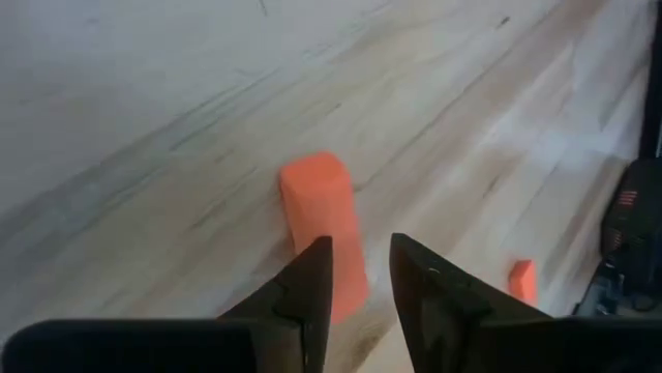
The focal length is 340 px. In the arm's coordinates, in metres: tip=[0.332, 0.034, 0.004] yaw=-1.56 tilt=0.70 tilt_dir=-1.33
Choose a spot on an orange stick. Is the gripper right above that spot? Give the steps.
Orange stick: pixel (323, 230)
Spot straight below the gripper: (343, 240)
Error right in the picture: about -0.009 m
Error up in the picture: about 0.005 m
Picture right, in the arm's axes = (cos(yaw), sin(yaw)) = (cos(-1.56), sin(-1.56)) = (0.011, -1.000)
Picture up, in the arm's axes = (-sin(yaw), cos(yaw)) = (1.000, 0.011)
Move = error right * picture right + error up * picture up = -0.009 * (0.011, -1.000) + 0.005 * (1.000, 0.011) = (0.005, 0.009) m
Target = tip + move = (0.332, 0.034) + (0.005, 0.009) = (0.337, 0.043) m
Distance to move = sqrt(0.005^2 + 0.009^2) = 0.010 m
Lined up (within 0.02 m)? 0.010 < 0.02, so yes
